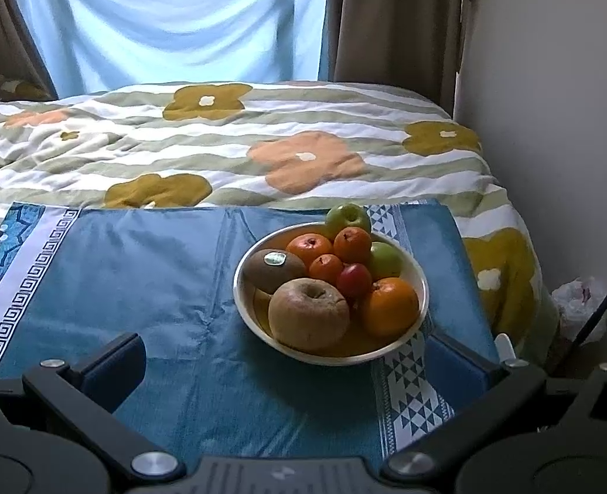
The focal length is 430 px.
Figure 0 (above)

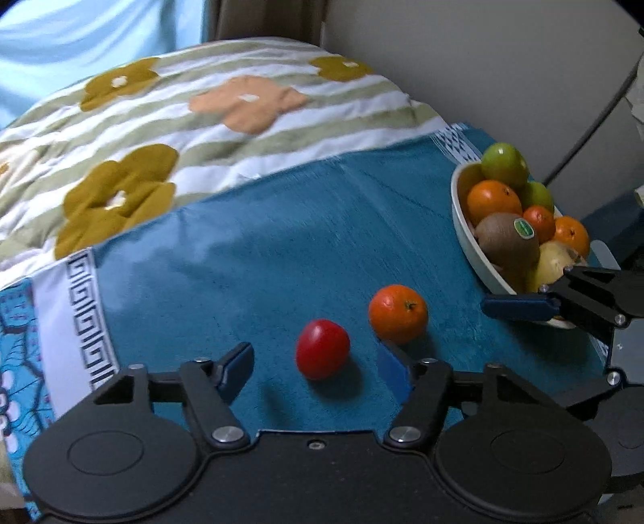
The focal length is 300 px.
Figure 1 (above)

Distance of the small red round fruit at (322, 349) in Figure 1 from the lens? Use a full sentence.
From where the picture was taken, the small red round fruit at (322, 349) in Figure 1 is about 0.15 metres away.

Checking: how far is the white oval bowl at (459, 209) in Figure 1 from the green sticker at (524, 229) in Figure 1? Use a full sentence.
The white oval bowl at (459, 209) in Figure 1 and the green sticker at (524, 229) in Figure 1 sit about 0.06 metres from each other.

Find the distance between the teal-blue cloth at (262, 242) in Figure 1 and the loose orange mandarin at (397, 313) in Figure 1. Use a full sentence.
The Euclidean distance from the teal-blue cloth at (262, 242) in Figure 1 to the loose orange mandarin at (397, 313) in Figure 1 measures 0.11 metres.

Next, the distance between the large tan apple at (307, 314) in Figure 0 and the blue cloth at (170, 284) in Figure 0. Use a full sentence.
The direct distance between the large tan apple at (307, 314) in Figure 0 and the blue cloth at (170, 284) in Figure 0 works out to 0.19 metres.

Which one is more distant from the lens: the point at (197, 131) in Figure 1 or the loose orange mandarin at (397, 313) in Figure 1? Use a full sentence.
Of the point at (197, 131) in Figure 1 and the loose orange mandarin at (397, 313) in Figure 1, the camera is farther from the point at (197, 131) in Figure 1.

